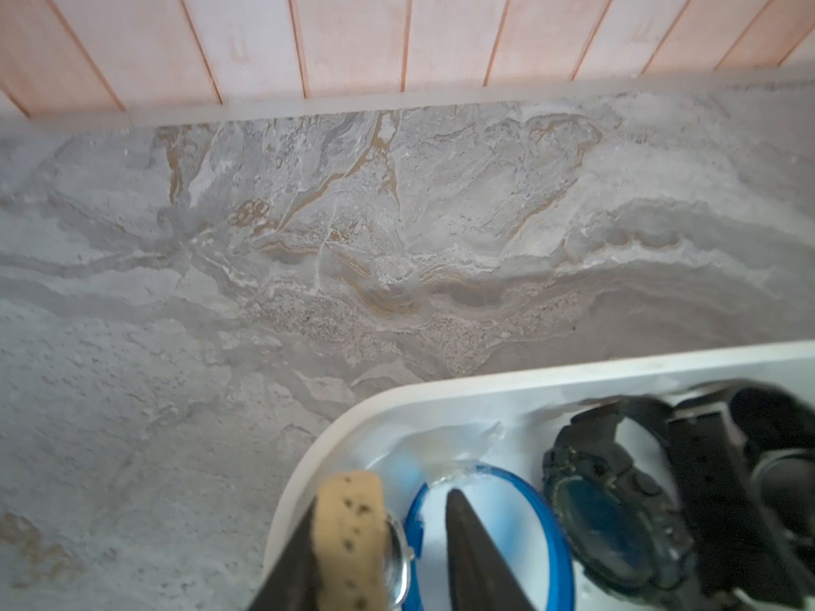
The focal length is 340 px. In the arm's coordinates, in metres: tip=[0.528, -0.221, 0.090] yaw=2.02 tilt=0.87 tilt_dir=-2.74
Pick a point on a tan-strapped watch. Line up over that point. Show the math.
Tan-strapped watch: pixel (348, 528)
Spot straight below the gripper: (390, 506)
Offset right in the image ≈ -0.010 m
Offset up in the image ≈ -0.003 m
Image right, in the arm's axes = (cos(yaw), sin(yaw)) = (cos(2.02), sin(2.02)) = (-0.434, 0.901)
Image up, in the arm's axes = (-sin(yaw), cos(yaw)) = (-0.901, -0.434)
Move = offset right × image right + offset up × image up = -0.010 × (-0.434, 0.901) + (-0.003) × (-0.901, -0.434) = (0.007, -0.008) m
New position = tip + move = (0.528, -0.221) + (0.007, -0.008) = (0.535, -0.229) m
Distance to move = √(0.007² + (-0.008)²) = 0.011 m
Lined up already (within 0.02 m)? 0.011 < 0.02, so yes
